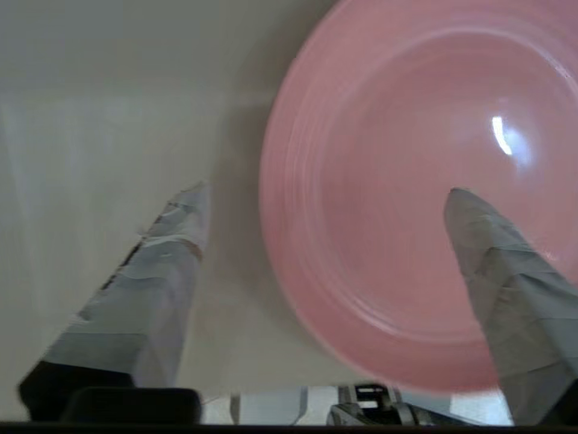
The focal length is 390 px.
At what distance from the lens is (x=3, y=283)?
0.589 feet

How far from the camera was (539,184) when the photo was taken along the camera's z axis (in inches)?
7.43

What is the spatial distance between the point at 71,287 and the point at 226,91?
115 mm

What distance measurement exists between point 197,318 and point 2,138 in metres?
0.12

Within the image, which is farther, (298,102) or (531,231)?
(531,231)

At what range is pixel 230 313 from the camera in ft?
0.63

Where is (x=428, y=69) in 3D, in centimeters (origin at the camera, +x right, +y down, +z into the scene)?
(6.1, -6.5, 17.1)

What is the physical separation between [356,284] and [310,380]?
0.197ft

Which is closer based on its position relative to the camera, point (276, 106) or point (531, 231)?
point (276, 106)

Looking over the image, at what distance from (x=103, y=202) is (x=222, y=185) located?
5.3 centimetres

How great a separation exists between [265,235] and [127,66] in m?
0.09

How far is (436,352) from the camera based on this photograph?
0.19 m

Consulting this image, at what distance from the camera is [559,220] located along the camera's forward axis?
0.19 metres

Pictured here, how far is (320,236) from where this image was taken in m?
0.18

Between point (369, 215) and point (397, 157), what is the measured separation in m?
0.03

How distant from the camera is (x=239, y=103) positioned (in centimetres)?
17.2

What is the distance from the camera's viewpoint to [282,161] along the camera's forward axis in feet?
0.53

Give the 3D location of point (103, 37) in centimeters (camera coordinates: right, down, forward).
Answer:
(-7.6, -7.4, 16.2)

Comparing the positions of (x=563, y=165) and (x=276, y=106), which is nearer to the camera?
(x=276, y=106)

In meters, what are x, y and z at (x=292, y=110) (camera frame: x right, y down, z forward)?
(0.002, -0.042, 0.154)

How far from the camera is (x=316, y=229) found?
178mm
